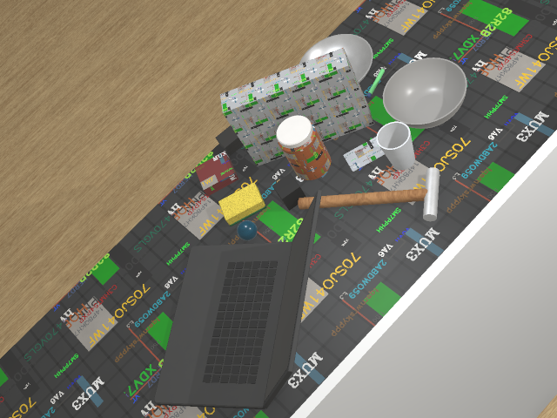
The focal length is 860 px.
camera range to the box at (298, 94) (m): 1.76
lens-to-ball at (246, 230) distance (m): 1.79
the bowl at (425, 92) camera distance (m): 1.86
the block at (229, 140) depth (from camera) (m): 1.96
